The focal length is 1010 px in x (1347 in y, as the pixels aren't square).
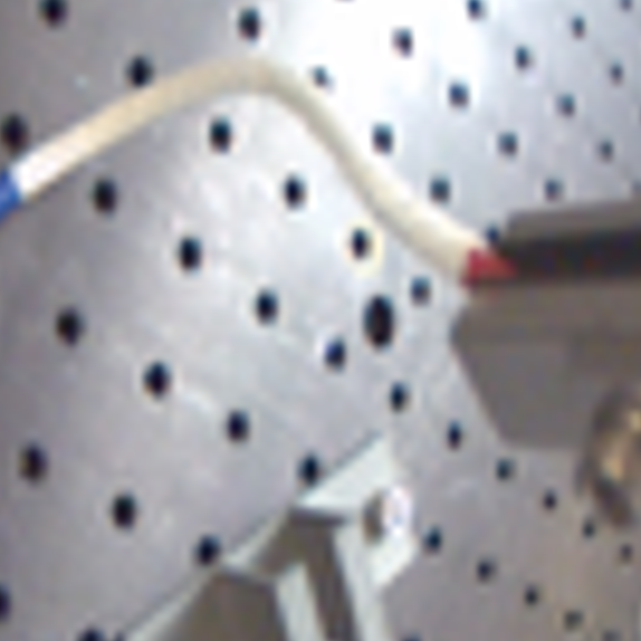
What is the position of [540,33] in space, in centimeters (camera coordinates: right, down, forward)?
(7.4, -7.3, 32.9)

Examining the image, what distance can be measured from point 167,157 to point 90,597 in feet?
0.264

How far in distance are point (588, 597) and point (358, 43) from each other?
0.170 meters

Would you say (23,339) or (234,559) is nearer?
(23,339)

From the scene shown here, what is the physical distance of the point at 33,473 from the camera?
22.7 cm

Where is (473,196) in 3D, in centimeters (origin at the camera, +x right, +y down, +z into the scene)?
(4.7, -2.9, 30.6)

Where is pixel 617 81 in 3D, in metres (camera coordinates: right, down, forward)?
(0.110, -0.067, 0.360)

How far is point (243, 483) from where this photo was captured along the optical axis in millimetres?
253

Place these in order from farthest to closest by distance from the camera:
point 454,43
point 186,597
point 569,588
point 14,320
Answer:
point 569,588 > point 454,43 > point 186,597 > point 14,320

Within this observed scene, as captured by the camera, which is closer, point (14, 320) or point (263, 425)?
point (14, 320)

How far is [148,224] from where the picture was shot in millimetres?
236

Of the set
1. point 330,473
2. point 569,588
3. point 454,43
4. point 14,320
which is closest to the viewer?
point 14,320

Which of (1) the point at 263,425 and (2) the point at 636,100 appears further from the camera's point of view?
(2) the point at 636,100

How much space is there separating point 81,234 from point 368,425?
9.5 centimetres

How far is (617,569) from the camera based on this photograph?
355 mm

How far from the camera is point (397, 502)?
0.274 m

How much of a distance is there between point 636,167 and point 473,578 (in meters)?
0.138

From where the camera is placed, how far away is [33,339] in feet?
0.713

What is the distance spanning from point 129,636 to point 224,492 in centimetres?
3.8

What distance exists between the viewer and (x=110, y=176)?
0.230 m

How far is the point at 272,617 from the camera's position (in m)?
0.227

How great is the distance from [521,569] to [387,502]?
0.072 meters

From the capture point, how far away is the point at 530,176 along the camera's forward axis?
1.063ft
